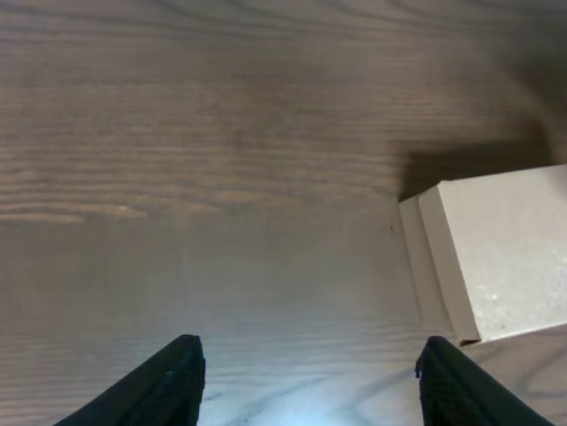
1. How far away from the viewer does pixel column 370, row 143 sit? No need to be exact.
around 0.45 m
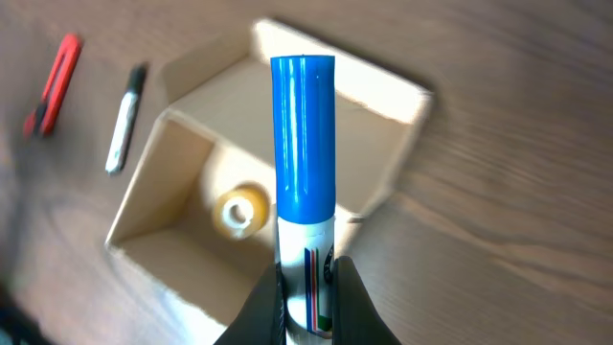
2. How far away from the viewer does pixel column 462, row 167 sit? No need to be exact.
around 0.31 m
